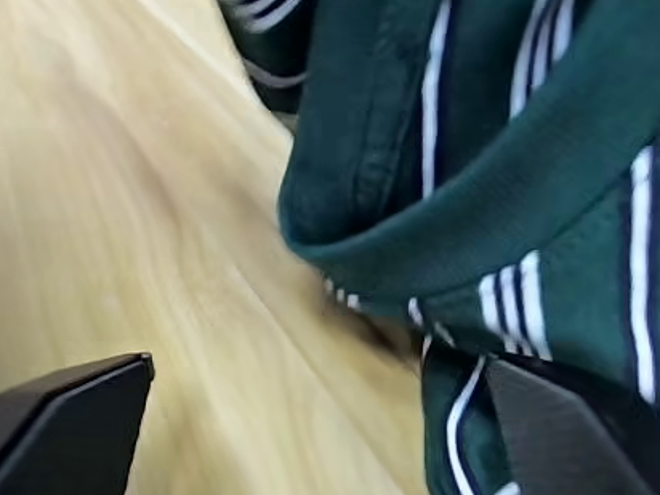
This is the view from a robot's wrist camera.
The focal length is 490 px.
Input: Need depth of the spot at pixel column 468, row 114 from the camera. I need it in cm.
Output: 9.5 cm
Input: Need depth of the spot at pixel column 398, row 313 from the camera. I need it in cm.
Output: 11.5 cm
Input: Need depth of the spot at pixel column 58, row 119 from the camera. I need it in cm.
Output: 22.2 cm
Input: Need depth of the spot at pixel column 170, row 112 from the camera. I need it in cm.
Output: 23.6 cm
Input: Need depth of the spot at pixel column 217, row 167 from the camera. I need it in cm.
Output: 20.6 cm
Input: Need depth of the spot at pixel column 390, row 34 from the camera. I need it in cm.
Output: 9.4 cm
